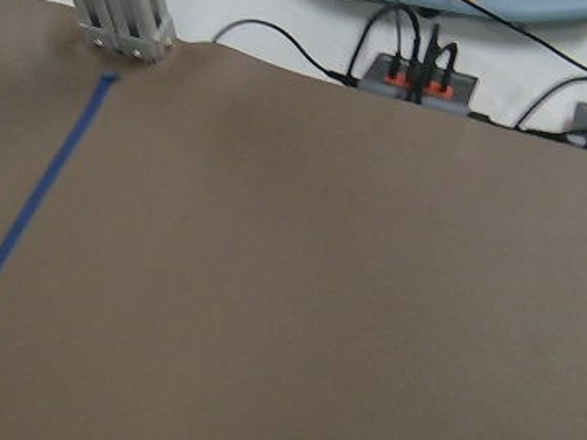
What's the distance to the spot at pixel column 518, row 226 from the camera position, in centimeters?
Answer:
~50.3 cm.
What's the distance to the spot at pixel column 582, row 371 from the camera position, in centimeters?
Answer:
~45.6 cm.
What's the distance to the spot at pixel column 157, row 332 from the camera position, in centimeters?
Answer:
~47.7 cm.
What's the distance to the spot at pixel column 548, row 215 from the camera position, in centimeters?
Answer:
~50.6 cm.
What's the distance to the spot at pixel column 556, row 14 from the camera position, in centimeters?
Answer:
~68.2 cm.
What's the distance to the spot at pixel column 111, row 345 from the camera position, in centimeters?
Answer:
~47.4 cm.
